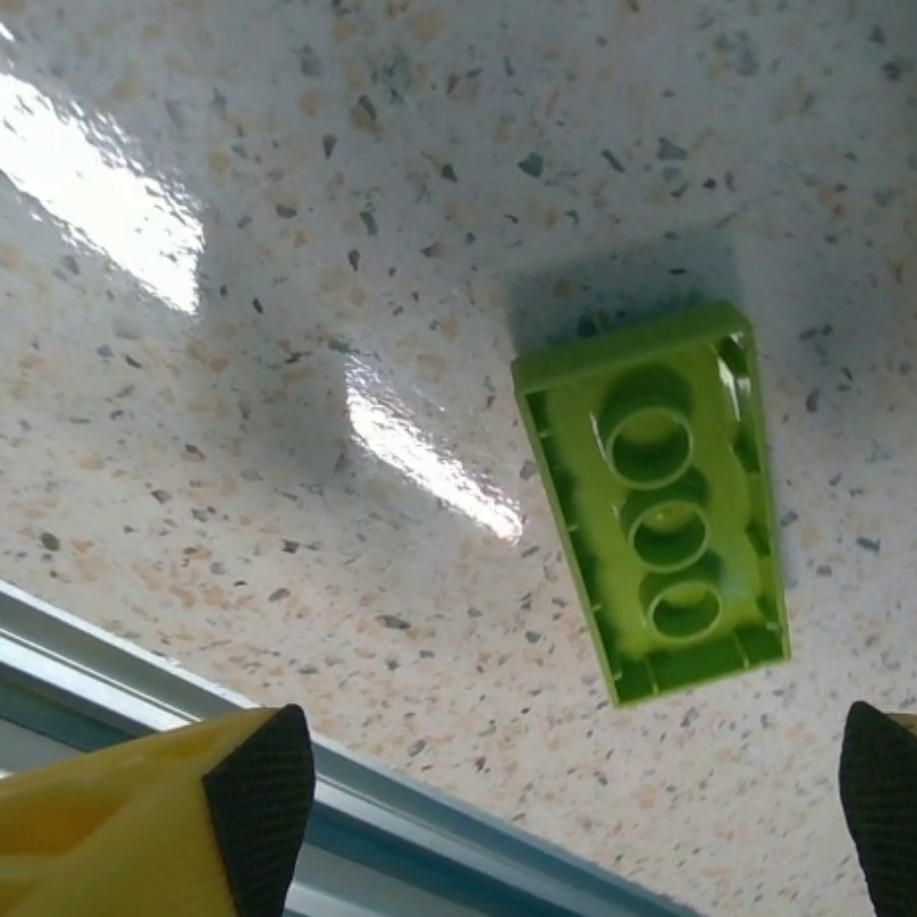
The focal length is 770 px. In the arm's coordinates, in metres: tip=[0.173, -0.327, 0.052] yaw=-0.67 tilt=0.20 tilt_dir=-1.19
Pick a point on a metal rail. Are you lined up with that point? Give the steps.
Metal rail: pixel (54, 668)
Spot straight below the gripper: (534, 539)
Offset right in the image ≈ -0.086 m
Offset up in the image ≈ -0.022 m
Image right, in the arm's axes = (cos(yaw), sin(yaw)) = (cos(-0.67), sin(-0.67)) = (0.784, -0.621)
Image up, in the arm's axes = (-sin(yaw), cos(yaw)) = (0.621, 0.784)
Move = offset right × image right + offset up × image up = -0.086 × (0.784, -0.621) + (-0.022) × (0.621, 0.784) = (-0.081, 0.036) m
Goal = tip + move = (0.173, -0.327) + (-0.081, 0.036) = (0.092, -0.291) m
Length of the move = √((-0.081)² + 0.036²) = 0.089 m
Lined up (within 0.02 m)? 0.089 ≥ 0.02, so no
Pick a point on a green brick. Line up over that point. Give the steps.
Green brick: pixel (657, 499)
Spot straight below the gripper: (534, 539)
Offset right in the image ≈ 0.017 m
Offset up in the image ≈ 0.014 m
Image right, in the arm's axes = (cos(yaw), sin(yaw)) = (cos(-0.67), sin(-0.67)) = (0.784, -0.621)
Image up, in the arm's axes = (-sin(yaw), cos(yaw)) = (0.621, 0.784)
Move = offset right × image right + offset up × image up = 0.017 × (0.784, -0.621) + 0.014 × (0.621, 0.784) = (0.022, 0.000) m
Goal = tip + move = (0.173, -0.327) + (0.022, 0.000) = (0.195, -0.327) m
Length of the move = √(0.022² + 0.000²) = 0.022 m
Lined up to begin with (within 0.02 m)? 0.022 ≥ 0.02, so no
